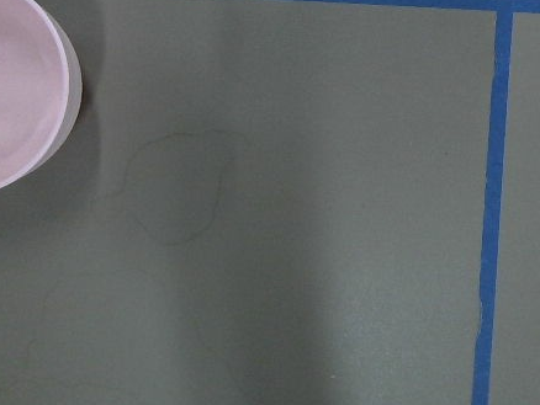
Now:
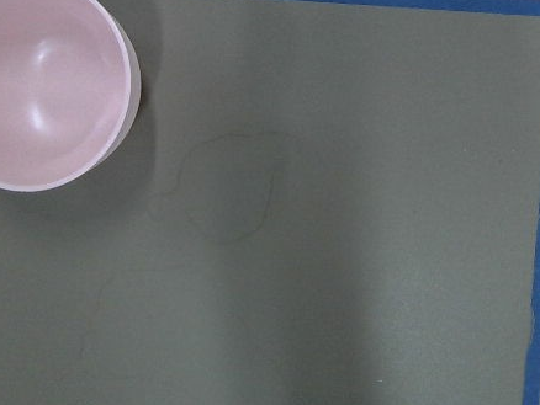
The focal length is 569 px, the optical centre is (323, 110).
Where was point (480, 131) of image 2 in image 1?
[426, 124]
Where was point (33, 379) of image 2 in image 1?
out of view
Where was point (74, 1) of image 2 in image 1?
[10, 0]
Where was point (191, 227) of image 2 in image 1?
[138, 229]
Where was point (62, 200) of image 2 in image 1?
[3, 205]
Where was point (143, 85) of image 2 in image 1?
[86, 85]
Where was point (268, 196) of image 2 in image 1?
[216, 195]
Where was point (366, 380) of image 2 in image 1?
[319, 377]
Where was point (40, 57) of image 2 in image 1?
out of view
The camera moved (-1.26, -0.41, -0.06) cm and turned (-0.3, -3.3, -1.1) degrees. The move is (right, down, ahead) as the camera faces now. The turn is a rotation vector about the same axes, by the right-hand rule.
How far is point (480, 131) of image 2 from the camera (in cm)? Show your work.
Match in image 1: (426, 124)
Lens distortion: small
Corrected for the turn = (426, 124) rotated by (0.3, 3.3, 1.1) degrees = (460, 123)
Disparity in x = 460 - 480 = -20 px
Pixels from centre = 460 - 323 = 137 px
Depth = (focal length * move right - pixels from centre * move ahead) / disparity = (569 * (-1.26) - 137 * (-0.06)) / (-20) = (-716.94 - (-8.22)) / (-20) = -708.72 / (-20) = 35.4 cm
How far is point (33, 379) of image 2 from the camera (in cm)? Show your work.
Match in image 1: out of view, so can't triangulate
Estimated depth: about 37.7 cm
